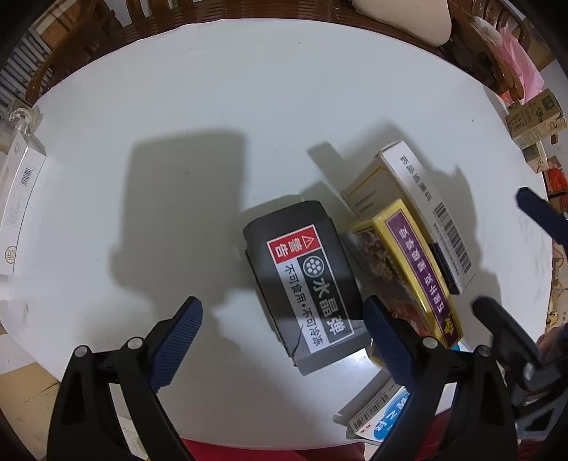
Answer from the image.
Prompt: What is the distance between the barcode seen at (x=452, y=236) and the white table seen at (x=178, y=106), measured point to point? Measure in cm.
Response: 22

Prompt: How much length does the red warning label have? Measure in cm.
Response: 3

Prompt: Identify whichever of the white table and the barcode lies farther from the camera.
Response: white table

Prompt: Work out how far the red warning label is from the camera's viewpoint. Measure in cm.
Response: 12

